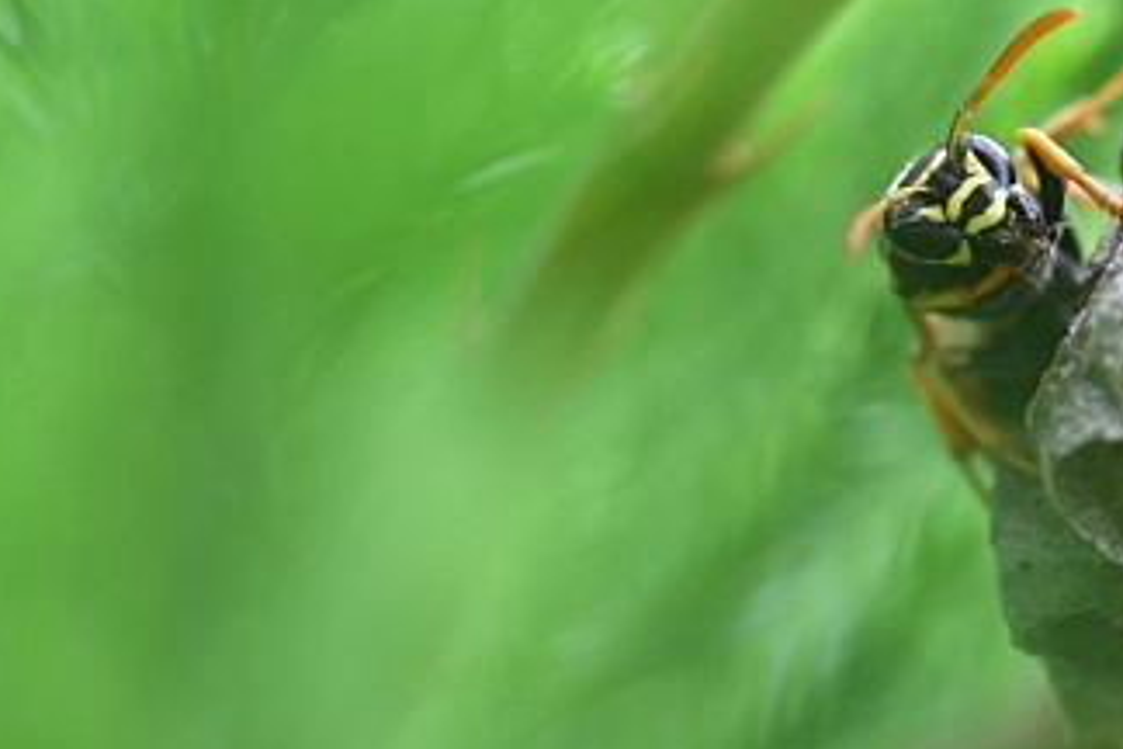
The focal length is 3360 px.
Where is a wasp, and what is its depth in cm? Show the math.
Pixel: (993, 261)
Edges: (979, 494), (1031, 22)
Size in the image = sqrt((1031 - 979)^2 + (494 - 22)^2) = 475 px
Real size: about 1.3 cm
Depth = focal length * real size / size in the image = 3360 * 1.3 / 475 = 9.2 cm
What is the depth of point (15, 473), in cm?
7.0
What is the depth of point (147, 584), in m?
0.070
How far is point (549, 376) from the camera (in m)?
0.085
